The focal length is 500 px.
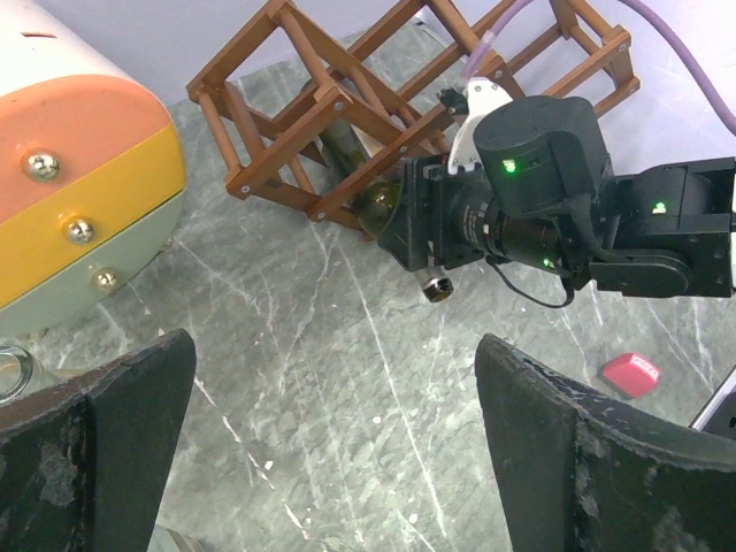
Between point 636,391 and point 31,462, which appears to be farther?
point 636,391

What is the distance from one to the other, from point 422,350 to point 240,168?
0.889 feet

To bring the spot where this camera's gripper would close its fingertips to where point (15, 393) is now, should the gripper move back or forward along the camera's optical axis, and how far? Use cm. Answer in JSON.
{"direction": "forward", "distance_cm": 6.8}

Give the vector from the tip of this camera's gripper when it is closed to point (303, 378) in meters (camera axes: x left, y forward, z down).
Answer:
(0.056, 0.352, 0.086)

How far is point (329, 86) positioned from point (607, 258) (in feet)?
0.75

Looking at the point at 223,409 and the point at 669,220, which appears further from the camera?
the point at 223,409

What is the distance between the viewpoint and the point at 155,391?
118 millimetres

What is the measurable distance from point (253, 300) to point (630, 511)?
49.3 centimetres

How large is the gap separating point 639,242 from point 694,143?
46.7cm

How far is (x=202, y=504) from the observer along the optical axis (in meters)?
0.43

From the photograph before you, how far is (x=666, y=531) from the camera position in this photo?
6.0cm

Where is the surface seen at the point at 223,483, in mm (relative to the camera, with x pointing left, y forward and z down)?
(130, 440, 187)

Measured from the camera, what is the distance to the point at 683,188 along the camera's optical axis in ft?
0.97

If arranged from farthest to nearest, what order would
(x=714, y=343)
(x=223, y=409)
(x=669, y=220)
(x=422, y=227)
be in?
(x=714, y=343) > (x=223, y=409) > (x=422, y=227) > (x=669, y=220)

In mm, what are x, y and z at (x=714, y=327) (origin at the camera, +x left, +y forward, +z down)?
(-433, 626, 64)

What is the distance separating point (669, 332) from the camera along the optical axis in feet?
2.00

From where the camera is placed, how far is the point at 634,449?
65 mm

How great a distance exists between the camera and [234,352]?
50.1 centimetres

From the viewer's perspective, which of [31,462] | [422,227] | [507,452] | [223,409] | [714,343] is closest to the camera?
[31,462]

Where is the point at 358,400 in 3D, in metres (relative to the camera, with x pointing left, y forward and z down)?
(0.010, 0.500, 0.126)

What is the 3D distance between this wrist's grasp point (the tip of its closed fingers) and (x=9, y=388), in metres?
0.17

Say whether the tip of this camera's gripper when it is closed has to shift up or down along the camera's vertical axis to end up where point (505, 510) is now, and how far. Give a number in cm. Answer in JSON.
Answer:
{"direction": "down", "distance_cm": 3.8}

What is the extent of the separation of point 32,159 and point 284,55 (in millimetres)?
481

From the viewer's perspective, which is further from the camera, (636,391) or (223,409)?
(636,391)

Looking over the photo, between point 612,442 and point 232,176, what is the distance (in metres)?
0.37

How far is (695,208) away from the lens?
0.953ft

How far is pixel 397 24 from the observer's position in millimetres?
481
